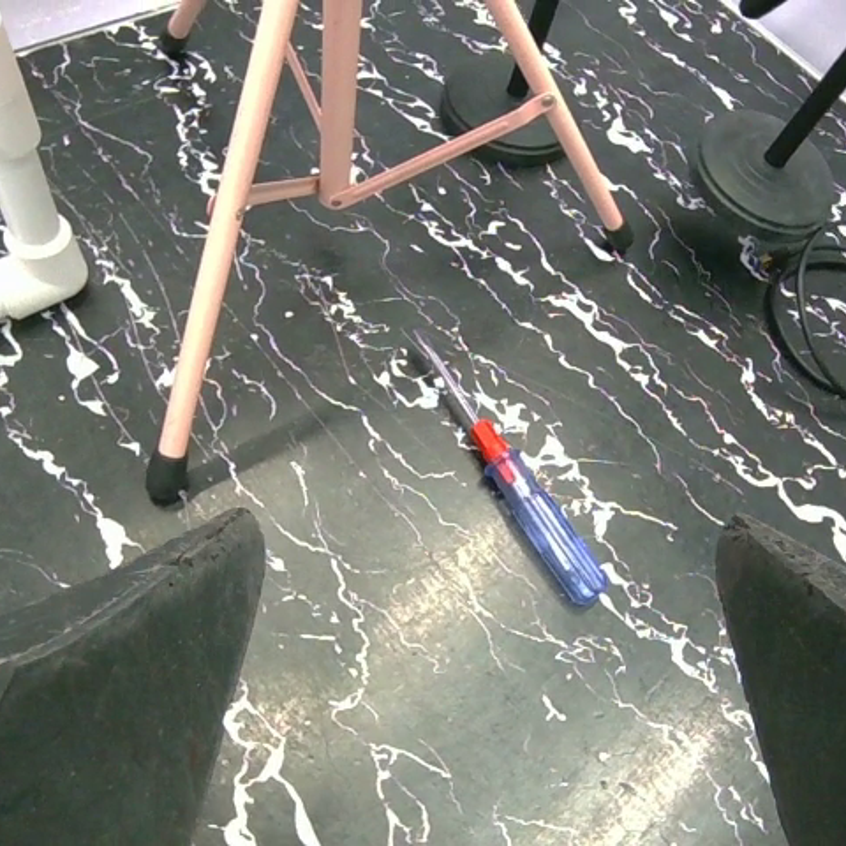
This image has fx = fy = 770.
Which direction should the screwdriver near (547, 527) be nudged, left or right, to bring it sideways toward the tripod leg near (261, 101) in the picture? left
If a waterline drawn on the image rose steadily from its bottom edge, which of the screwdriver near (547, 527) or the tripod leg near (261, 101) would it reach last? the tripod leg
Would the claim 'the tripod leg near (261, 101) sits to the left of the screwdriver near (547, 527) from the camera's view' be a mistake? no
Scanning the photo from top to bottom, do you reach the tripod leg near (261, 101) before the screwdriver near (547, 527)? yes
